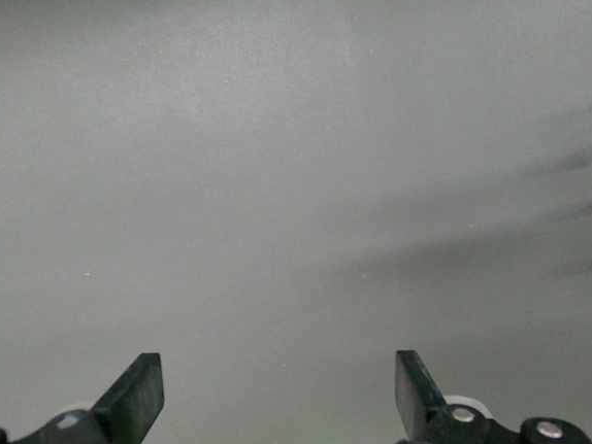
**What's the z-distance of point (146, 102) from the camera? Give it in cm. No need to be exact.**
approx. 52 centimetres

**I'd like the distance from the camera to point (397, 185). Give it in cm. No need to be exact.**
approx. 52 centimetres

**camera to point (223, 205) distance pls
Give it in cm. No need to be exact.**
approx. 54 centimetres

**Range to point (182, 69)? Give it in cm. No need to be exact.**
approx. 50 centimetres

